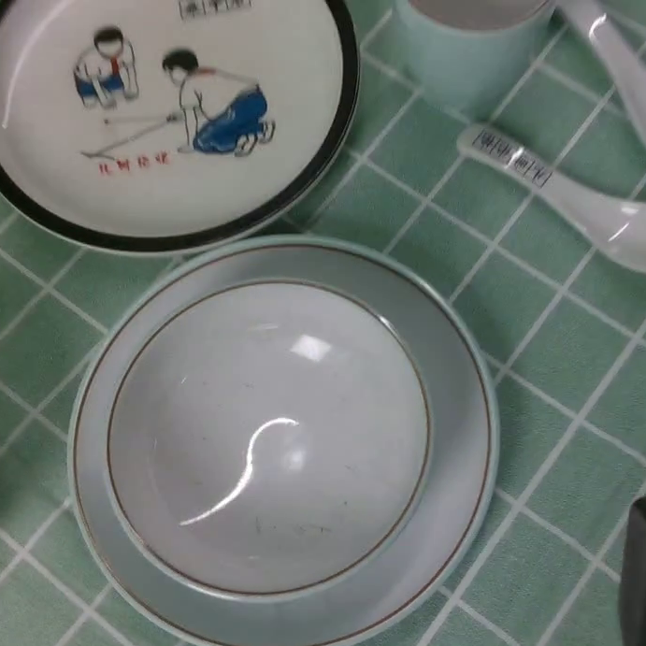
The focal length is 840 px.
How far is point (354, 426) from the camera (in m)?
0.359
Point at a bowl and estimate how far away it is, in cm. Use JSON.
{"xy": [269, 417], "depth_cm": 36.8}
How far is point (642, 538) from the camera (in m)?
0.107
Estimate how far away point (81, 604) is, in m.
0.353
